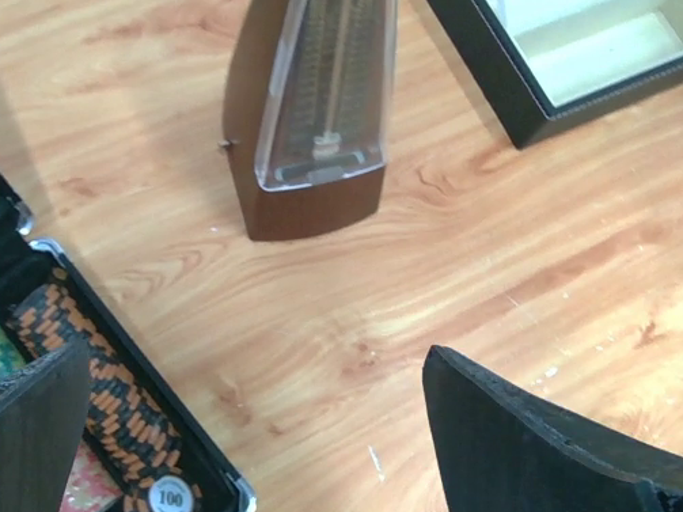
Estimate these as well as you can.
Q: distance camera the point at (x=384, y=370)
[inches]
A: 15.2 inches
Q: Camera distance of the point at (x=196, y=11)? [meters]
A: 0.447 meters
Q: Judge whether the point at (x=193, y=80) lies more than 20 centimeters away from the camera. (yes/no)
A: yes
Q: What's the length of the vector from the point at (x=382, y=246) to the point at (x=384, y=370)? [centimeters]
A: 8.5 centimeters
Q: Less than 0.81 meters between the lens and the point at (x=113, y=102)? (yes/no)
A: yes
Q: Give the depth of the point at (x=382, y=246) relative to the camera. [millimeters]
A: 412 millimeters
